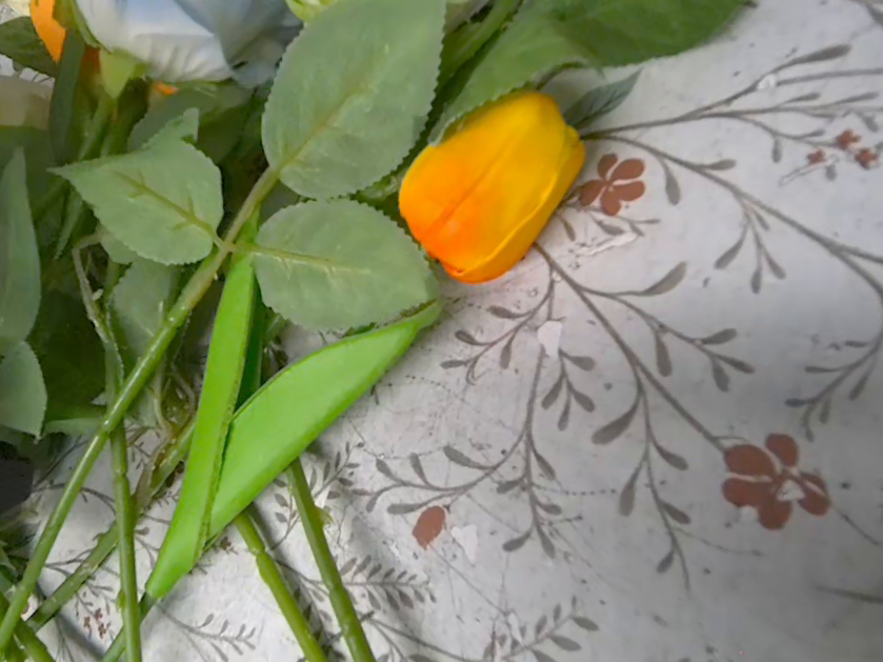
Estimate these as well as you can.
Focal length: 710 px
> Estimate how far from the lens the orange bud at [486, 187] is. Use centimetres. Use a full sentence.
The range from the camera to the orange bud at [486, 187] is 17 cm.
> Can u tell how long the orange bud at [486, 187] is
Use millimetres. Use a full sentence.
From one end to the other, the orange bud at [486, 187] is roughly 44 mm.
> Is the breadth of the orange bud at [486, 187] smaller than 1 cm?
no
